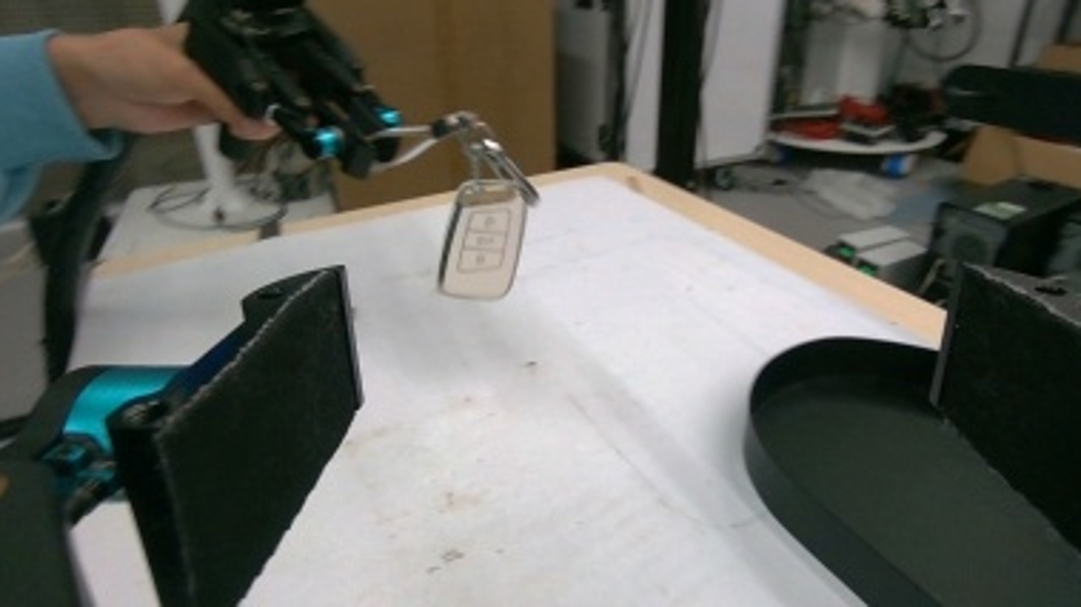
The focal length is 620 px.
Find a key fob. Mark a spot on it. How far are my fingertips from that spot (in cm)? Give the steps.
Where the fingertips would meet: at (628, 300), depth ~ 11.2 cm
Key fob: at (483, 237), depth ~ 31.3 cm
Forward = object depth - fingertip depth = 31.3 - 11.2 = 20.1 cm
Right of the fingertips ~ -5.7 cm
Down from the fingertips ~ -2.0 cm
Distance = sqrt(forward**2 + right**2 + down**2) = sqrt(20.1**2 + (-5.7)**2 + (-2.0)**2) = 21.0 cm
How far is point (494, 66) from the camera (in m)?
2.080
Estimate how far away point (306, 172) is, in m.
2.279
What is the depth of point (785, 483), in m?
0.278
